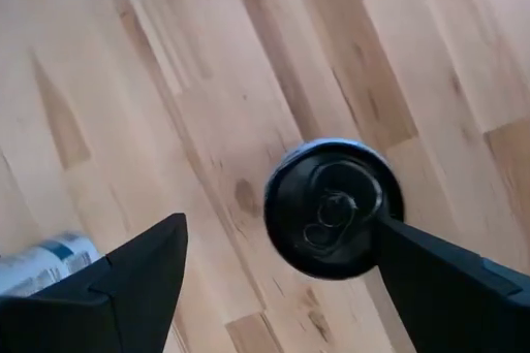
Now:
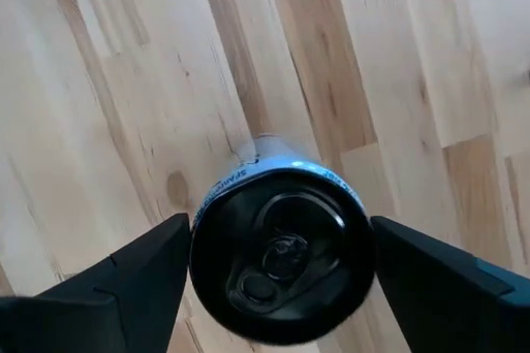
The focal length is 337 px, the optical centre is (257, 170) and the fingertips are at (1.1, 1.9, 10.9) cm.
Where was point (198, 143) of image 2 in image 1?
[259, 154]
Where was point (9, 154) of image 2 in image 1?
[109, 179]
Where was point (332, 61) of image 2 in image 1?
[368, 69]
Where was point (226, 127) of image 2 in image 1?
[283, 138]
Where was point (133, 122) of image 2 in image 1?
[204, 142]
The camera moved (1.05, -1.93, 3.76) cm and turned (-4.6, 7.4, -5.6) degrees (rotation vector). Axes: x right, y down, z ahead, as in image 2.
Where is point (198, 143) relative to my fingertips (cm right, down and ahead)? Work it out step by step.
Match in image 1: (259, 154)
Lens distortion: small
Without the rotation = (259, 154) rotated by (4.6, -7.4, 5.6) degrees = (218, 125)
Disparity in x = 218 − 198 = 20 px
Pixels from centre = 218 − 257 = -39 px
Depth = (focal length × move right − pixels from centre × move ahead) ÷ disparity = (337 × 1.05 − (-39) × 3.76) ÷ 20 = (353.85 − (-146.64)) ÷ 20 = 500.49 ÷ 20 = 25.0 cm
Right of the camera = (x − centre x) × depth ÷ focal length = (198 − 257) × 25.0 ÷ 337 = -4.4 cm
Down from the camera = (y − centre y) × depth ÷ focal length = (143 − 170) × 25.0 ÷ 337 = -2.0 cm
From the fingertips = (right, down, depth) − fingertips = (-4.4, -2.0, 25.0) − (1.1, 1.9, 10.9) = (-5.5, -3.9, 14.1) cm
Between the fingers? no
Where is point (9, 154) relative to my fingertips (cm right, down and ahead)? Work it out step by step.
Match in image 1: (109, 179)
Lens distortion: small
Without the rotation = (109, 179) rotated by (4.6, -7.4, 5.6) degrees = (54, 134)
Disparity in x = 54 − 9 = 45 px
Pixels from centre = 54 − 257 = -203 px
Depth = (focal length × move right − pixels from centre × move ahead) ÷ disparity = (337 × 1.05 − (-203) × 3.76) ÷ 45 = (353.85 − (-763.28)) ÷ 45 = 1117.13 ÷ 45 = 24.8 cm
Right of the camera ≈ -18.4 cm
Down from the camera ≈ -1.2 cm
From the fingertips = (right, down, depth) − fingertips = (-18.4, -1.2, 24.8) − (1.1, 1.9, 10.9) = (-19.5, -3.1, 13.9) cm
Between the fingers? no
